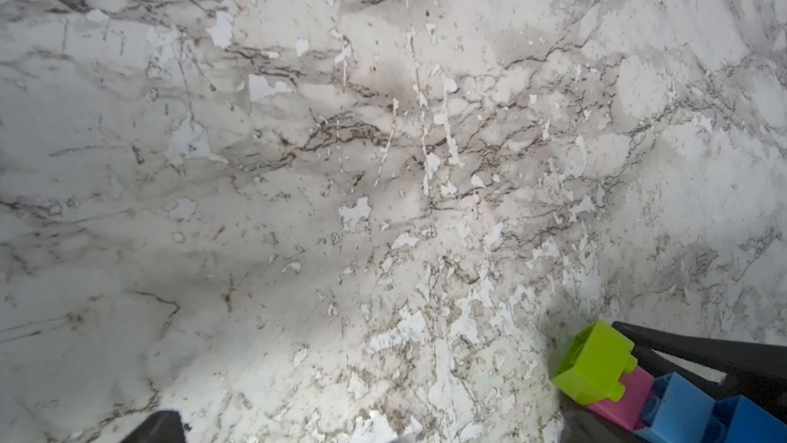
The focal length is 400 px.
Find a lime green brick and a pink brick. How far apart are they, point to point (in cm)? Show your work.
Lime green brick: at (601, 357), depth ≈ 19.6 cm
Pink brick: at (624, 413), depth ≈ 19.3 cm
Gap in the image plane ≈ 2.7 cm
Depth gap = 19.6 - 19.3 = 0.3 cm
Total distance = √(gap in the image plane² + depth gap²) = √(2.7² + 0.3²) = 2.7 cm
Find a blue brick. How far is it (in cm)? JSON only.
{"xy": [679, 406], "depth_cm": 18.3}
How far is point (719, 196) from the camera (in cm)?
33.3
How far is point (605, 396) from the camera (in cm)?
19.3
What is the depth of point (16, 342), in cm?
11.5
